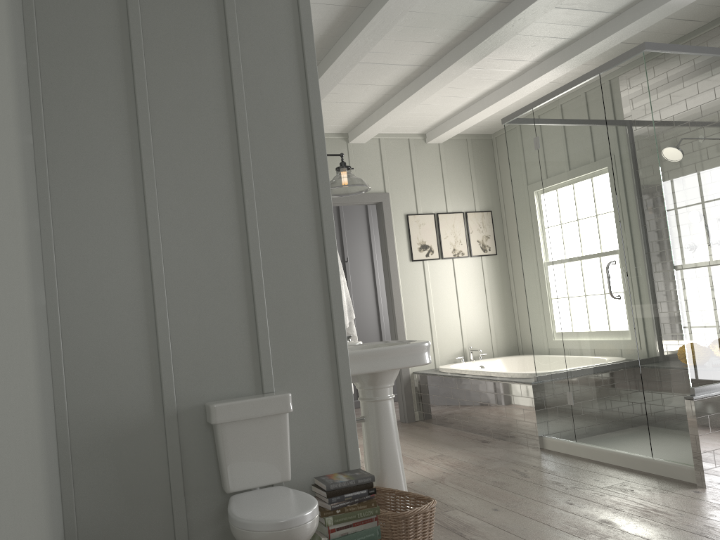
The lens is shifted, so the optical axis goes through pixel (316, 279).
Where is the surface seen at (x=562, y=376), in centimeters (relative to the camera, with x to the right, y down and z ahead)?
(163, 64, 413)

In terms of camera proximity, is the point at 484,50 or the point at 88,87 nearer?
the point at 88,87

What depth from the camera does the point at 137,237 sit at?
2.43 metres

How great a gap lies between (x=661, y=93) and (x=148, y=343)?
9.80 feet

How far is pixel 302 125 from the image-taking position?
272 centimetres

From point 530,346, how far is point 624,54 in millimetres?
3363

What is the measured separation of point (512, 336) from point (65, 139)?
5086 mm

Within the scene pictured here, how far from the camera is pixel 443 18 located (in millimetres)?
3748

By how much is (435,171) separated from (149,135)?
421 cm

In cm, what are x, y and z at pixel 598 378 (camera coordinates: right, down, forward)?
(174, 61, 384)

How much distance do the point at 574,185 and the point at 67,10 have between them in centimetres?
301

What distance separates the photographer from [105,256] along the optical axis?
93.9 inches

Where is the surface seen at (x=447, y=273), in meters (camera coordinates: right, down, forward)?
(1.30, -0.07, 6.15)

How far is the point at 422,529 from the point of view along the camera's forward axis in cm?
268

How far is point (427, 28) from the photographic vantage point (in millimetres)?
3859

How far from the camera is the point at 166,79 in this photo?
253cm

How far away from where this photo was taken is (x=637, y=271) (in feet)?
11.5

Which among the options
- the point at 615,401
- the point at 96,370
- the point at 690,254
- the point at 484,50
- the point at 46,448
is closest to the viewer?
the point at 46,448

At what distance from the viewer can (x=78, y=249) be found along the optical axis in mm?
2354

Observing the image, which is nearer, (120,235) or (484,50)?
(120,235)

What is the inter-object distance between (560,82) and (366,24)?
2350 mm

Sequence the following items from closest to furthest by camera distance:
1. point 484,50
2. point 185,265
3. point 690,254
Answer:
1. point 185,265
2. point 690,254
3. point 484,50

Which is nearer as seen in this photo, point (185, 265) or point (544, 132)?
point (185, 265)
